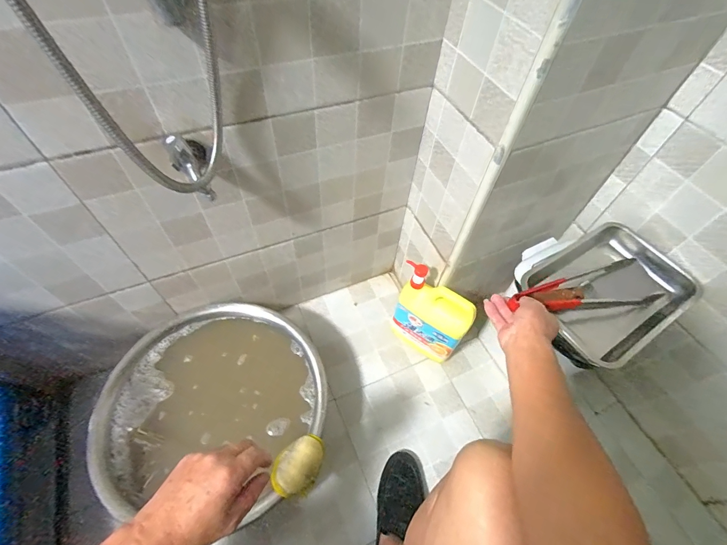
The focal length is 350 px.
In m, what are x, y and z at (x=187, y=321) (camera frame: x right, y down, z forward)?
(-0.430, 0.119, 0.854)

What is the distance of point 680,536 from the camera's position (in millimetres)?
863

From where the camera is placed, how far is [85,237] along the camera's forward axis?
61.0 cm

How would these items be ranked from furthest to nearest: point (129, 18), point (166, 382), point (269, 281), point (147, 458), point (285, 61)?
point (269, 281), point (166, 382), point (147, 458), point (285, 61), point (129, 18)

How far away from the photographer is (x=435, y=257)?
0.83m

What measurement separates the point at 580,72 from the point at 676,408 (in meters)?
0.83

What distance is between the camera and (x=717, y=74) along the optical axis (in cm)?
55.9

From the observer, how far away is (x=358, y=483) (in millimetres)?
814

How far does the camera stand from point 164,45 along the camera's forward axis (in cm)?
45.3

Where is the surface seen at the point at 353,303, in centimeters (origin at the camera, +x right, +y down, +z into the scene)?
(-3.2, 9.4, 107.1)

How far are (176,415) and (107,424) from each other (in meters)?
0.13

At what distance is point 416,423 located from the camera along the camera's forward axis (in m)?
0.88

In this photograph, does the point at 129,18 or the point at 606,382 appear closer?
the point at 129,18

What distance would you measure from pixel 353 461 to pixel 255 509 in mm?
259

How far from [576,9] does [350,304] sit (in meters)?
0.83

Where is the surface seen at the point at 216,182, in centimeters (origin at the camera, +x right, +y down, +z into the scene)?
(-26.0, -15.9, 61.8)

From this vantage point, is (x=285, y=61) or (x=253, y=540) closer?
(x=285, y=61)

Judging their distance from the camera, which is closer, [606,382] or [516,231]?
[516,231]

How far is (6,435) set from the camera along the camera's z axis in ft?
2.29

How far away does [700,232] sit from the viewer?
647 mm

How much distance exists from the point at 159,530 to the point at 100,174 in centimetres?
48.9

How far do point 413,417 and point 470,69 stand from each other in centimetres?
76.8

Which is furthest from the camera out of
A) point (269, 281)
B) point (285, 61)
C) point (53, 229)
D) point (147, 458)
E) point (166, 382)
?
point (269, 281)
